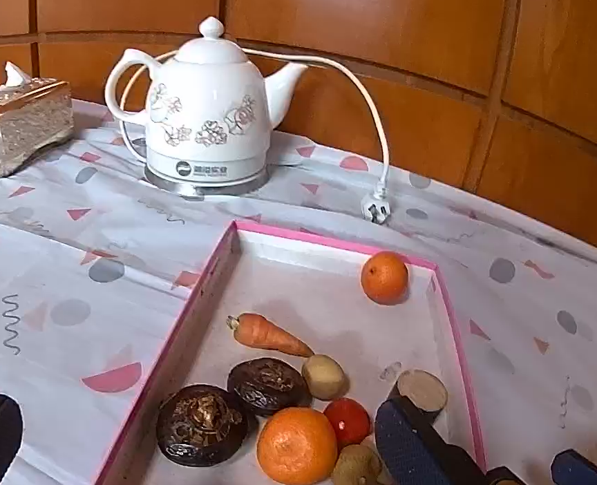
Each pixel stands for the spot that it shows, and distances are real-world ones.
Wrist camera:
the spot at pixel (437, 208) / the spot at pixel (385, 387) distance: 33.4 cm
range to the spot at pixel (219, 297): 31.2 cm
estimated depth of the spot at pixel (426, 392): 23.4 cm
